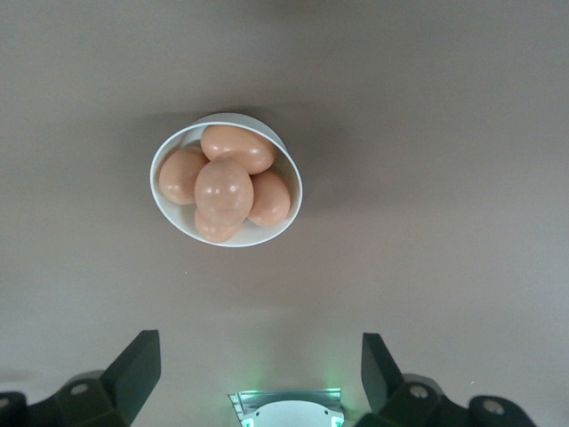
### Estimate the distance between the camera and the spot at (118,192). No need to be exact.
~333 mm

### Let me know the depth of the spot at (513,355). No need to be exact.
~520 mm

### Can you tell how much farther the camera is from the spot at (316,382) than from the spot at (123,313)? No need to be exact.
~122 mm

### What distance separates the spot at (166,151) from the camera? No need to be exact.
~268 mm

### Please tell me the depth of the spot at (465,374) as seen from the camera. No need to be exact.
~559 mm

### What depth would a depth sensor at the camera report for the spot at (189,350)? No need to be exact.
~512 mm

### Straight-line distance, the spot at (123,313) to the spot at (513,355)? No need to be exact.
~574 mm

